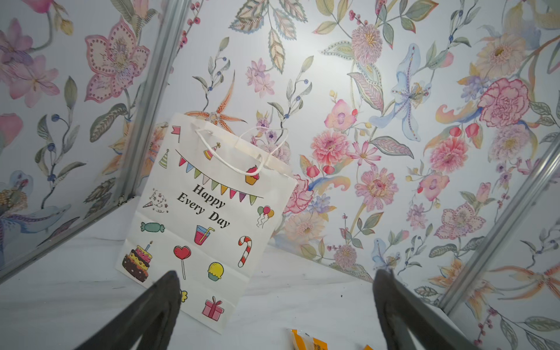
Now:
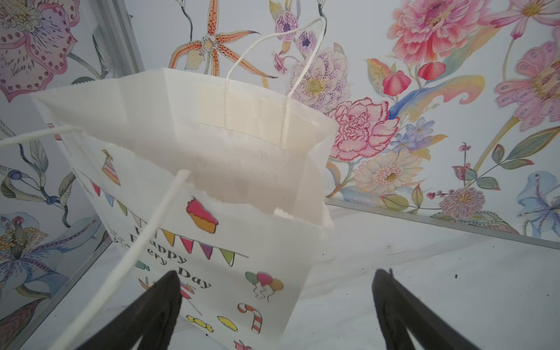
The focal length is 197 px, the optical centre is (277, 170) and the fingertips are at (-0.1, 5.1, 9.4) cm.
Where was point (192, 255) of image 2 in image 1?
[231, 199]
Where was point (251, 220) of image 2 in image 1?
[273, 179]
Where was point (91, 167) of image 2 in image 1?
[193, 149]
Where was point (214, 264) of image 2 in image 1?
[241, 205]
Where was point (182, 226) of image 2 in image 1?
[234, 182]
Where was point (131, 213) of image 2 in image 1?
[203, 176]
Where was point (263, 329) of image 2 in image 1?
[246, 263]
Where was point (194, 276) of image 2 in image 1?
[220, 218]
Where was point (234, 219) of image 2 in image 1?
[266, 176]
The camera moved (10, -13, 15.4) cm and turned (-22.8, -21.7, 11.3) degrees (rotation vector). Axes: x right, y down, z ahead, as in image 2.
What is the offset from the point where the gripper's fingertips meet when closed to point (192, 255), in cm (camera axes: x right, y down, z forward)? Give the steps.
Same point in image 1: (231, 199)
Lens distortion: small
With the camera's turn undone = (231, 199) rotated by (22.8, 21.7, -11.3) degrees = (306, 120)
Parallax in y = 120 - 255 = -135 px
Pixels from centre = 120 - 170 = -50 px
Depth = (focal length × move down - pixels from centre × move ahead) / parallax = (197 × (-13) - (-50) × 15.4) / (-135) = (-2561 - (-770)) / (-135) = -1791 / (-135) = 13.3 cm
Right of the camera ≈ -5.7 cm
Down from the camera ≈ 5.4 cm
Offset = (right, down, depth) - fingertips = (-5.7, 5.4, 13.3) - (-0.1, 5.1, 9.4) = (-5.6, 0.3, 3.9) cm
If I closed now, would that point be between the fingertips? no
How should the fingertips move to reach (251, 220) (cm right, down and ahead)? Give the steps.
Same point in image 1: (273, 179)
Lens distortion: small
With the camera's turn undone = (273, 179) rotated by (22.8, 21.7, -11.3) degrees = (347, 87)
Parallax in y = 87 - 220 = -133 px
Pixels from centre = 87 - 170 = -83 px
Depth = (focal length × move down - pixels from centre × move ahead) / parallax = (197 × (-13) - (-83) × 15.4) / (-133) = (-2561 - (-1278.2)) / (-133) = -1282.8 / (-133) = 9.6 cm
Right of the camera = (x - centre x) × depth / focal length = (251 - 277) × 9.6 / 197 = -1.3 cm
Down from the camera = (y - centre y) × depth / focal length = (220 - 170) × 9.6 / 197 = 2.4 cm
Offset = (right, down, depth) - fingertips = (-1.3, 2.4, 9.6) - (-0.1, 5.1, 9.4) = (-1.2, -2.7, 0.2) cm
If I closed now, would that point be between the fingertips? no
